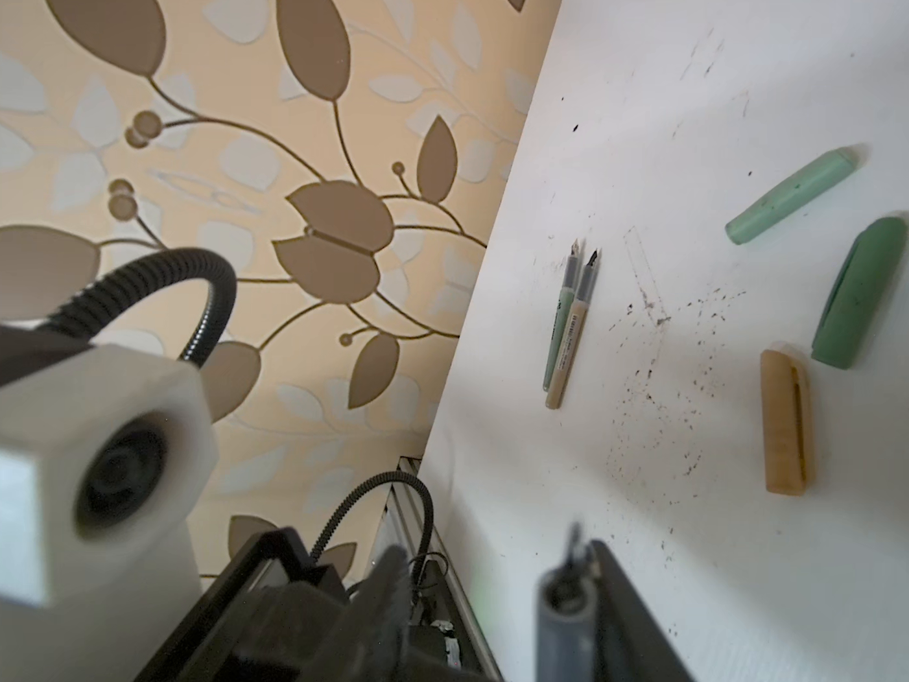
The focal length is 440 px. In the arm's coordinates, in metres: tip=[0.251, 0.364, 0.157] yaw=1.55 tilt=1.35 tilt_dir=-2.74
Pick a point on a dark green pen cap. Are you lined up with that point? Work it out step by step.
Dark green pen cap: pixel (870, 266)
Spot straight below the gripper: (864, 610)
Gap right in the picture ≈ 0.054 m
Gap up in the picture ≈ 0.106 m
Picture right, in the arm's axes = (cos(yaw), sin(yaw)) = (cos(1.55), sin(1.55)) = (0.021, 1.000)
Picture up, in the arm's axes = (-sin(yaw), cos(yaw)) = (-1.000, 0.021)
Move = gap right * picture right + gap up * picture up = 0.054 * (0.021, 1.000) + 0.106 * (-1.000, 0.021) = (-0.105, 0.056) m
Target = tip + move = (0.251, 0.364) + (-0.105, 0.056) = (0.146, 0.420) m
Distance to move = sqrt((-0.105)^2 + 0.056^2) = 0.119 m
Lined up (within 0.02 m)? 0.119 >= 0.02, so no
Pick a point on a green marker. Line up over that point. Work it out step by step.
Green marker: pixel (572, 260)
Spot straight below the gripper: (864, 610)
Gap right in the picture ≈ -0.103 m
Gap up in the picture ≈ 0.237 m
Picture right, in the arm's axes = (cos(yaw), sin(yaw)) = (cos(1.55), sin(1.55)) = (0.021, 1.000)
Picture up, in the arm's axes = (-sin(yaw), cos(yaw)) = (-1.000, 0.021)
Move = gap right * picture right + gap up * picture up = -0.103 * (0.021, 1.000) + 0.237 * (-1.000, 0.021) = (-0.239, -0.098) m
Target = tip + move = (0.251, 0.364) + (-0.239, -0.098) = (0.012, 0.266) m
Distance to move = sqrt((-0.239)^2 + (-0.098)^2) = 0.258 m
Already lined up (within 0.02 m)? 0.258 >= 0.02, so no
